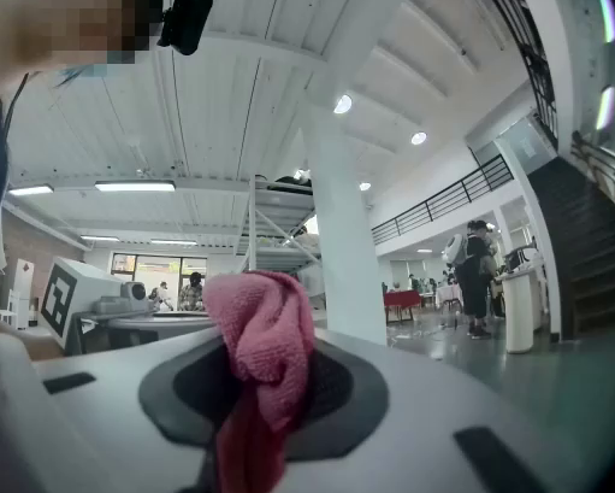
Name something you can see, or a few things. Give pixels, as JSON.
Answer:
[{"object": "cloth", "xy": [265, 365]}]

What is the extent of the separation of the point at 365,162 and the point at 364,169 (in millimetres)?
376

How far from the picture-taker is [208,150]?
1854 millimetres

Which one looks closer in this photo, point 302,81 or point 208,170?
point 302,81

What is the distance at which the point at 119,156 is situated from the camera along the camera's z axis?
1.449 m

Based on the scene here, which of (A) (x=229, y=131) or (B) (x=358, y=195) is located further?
(A) (x=229, y=131)

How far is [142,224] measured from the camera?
346.7cm

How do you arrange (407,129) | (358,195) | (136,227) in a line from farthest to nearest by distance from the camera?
1. (407,129)
2. (136,227)
3. (358,195)

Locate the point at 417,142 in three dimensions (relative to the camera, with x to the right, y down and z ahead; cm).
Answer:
(365.4, -325.0, 510.0)

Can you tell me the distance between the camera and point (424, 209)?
6174mm

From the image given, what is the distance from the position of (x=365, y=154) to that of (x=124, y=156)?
23.763 ft

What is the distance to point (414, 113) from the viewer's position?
5.018 m

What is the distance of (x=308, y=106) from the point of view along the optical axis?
1306 mm

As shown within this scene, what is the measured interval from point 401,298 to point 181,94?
480.4 cm

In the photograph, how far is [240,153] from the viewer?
6.664ft

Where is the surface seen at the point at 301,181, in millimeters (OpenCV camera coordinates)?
(-37, -483, 1308)

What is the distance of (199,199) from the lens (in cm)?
305.2

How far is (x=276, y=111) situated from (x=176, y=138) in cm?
119.6
